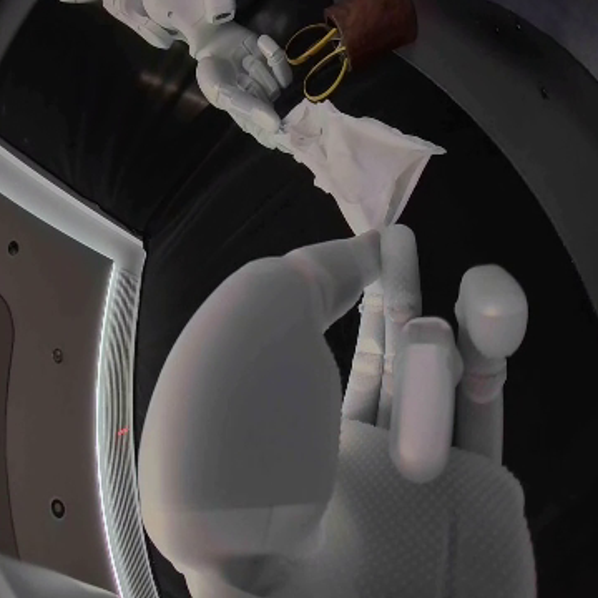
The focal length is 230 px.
What's the camera depth reading for the spot at pixel column 137, row 186 in feet? No need to be exact. Just the number. 4
what depth is the spot at pixel column 138, row 284 at
Answer in feet. No need to be exact. Just the number. 4
The spot at pixel column 160, row 147 from the spot at pixel column 150, row 341, distance in feet? No need to be exact. Just the number. 3
Measure the spot at pixel column 183, row 186 to the spot at pixel column 137, row 186, straight line. Answer in feet. No need to be exact. Just the number. 1
From this vantage point, how far off is the spot at pixel column 140, row 253 in feet? No need to be exact. Just the number. 4
Is the spot at pixel column 150, row 341 at a shallower depth than the spot at pixel column 163, row 216? Yep.
How far away from the viewer does the spot at pixel column 183, row 186 sit in feet? No need to be exact. Just the number. 4
